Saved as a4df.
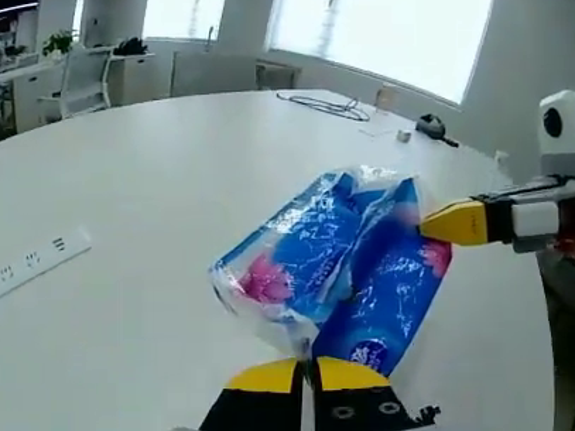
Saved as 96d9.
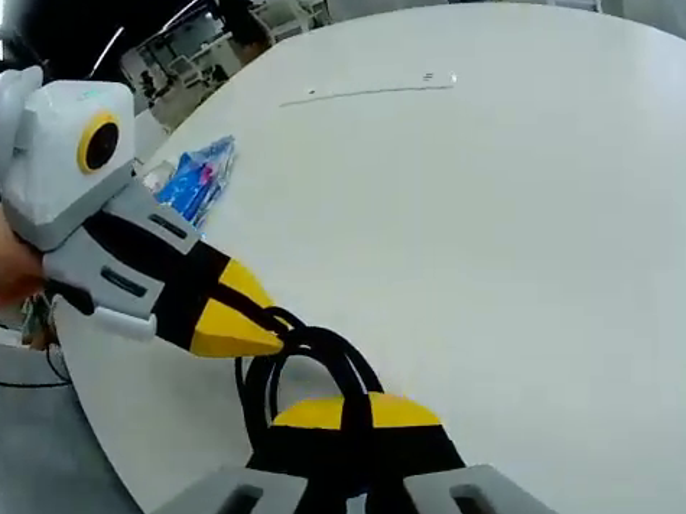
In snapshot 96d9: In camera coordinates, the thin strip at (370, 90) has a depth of 39 centimeters.
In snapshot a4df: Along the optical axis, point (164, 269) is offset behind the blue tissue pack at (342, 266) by 16 centimeters.
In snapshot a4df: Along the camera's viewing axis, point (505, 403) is 20 centimeters out.
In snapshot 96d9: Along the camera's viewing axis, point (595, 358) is 12 centimeters out.
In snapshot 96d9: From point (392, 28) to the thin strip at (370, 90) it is 38 centimeters.
